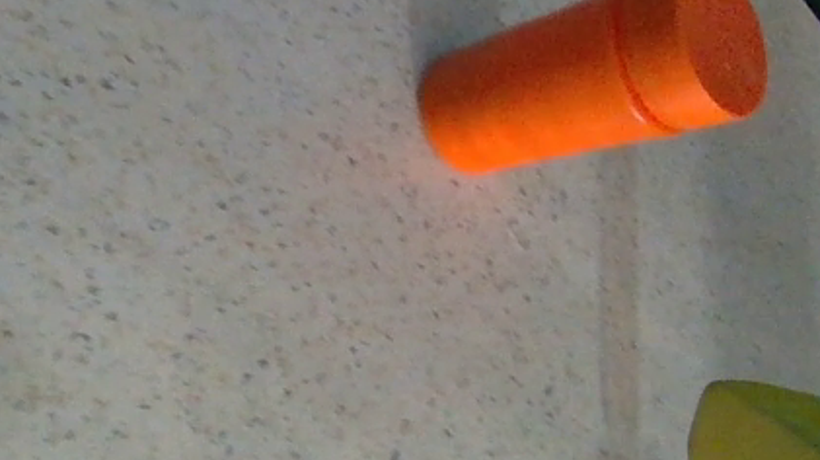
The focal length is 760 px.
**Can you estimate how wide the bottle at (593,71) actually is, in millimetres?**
about 48 millimetres

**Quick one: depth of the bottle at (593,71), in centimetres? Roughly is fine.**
about 24 centimetres

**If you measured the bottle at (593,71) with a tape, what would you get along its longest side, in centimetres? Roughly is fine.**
about 12 centimetres

